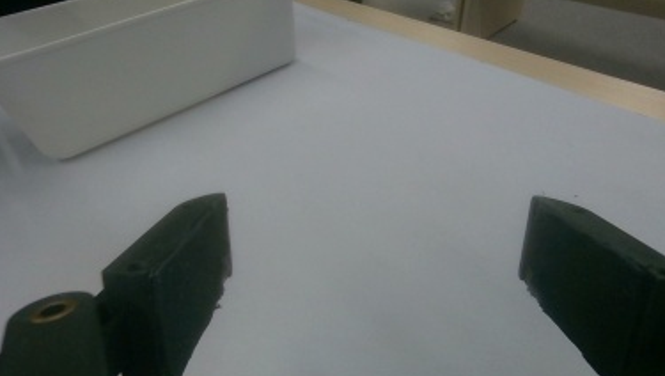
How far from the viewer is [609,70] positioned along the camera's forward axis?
1.605 meters

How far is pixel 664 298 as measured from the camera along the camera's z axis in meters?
0.060

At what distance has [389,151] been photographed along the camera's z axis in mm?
308

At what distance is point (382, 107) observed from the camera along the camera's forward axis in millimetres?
354

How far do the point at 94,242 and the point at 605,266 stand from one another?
0.958ft

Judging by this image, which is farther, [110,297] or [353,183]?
[353,183]

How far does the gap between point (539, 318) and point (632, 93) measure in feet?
0.968

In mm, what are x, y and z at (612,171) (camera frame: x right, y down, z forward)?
(199, -12, 268)

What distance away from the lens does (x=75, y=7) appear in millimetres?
388

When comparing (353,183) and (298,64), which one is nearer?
(353,183)

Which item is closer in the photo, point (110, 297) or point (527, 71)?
point (110, 297)

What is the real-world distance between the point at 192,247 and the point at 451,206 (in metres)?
0.214

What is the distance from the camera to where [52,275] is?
0.249m

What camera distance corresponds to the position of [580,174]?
10.57 inches

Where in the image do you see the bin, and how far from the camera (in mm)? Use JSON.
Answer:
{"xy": [142, 55], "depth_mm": 324}

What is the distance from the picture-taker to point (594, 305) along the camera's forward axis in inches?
2.84

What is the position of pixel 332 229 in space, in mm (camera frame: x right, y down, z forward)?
(0, 28, 257)

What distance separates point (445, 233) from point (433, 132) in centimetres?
10.7
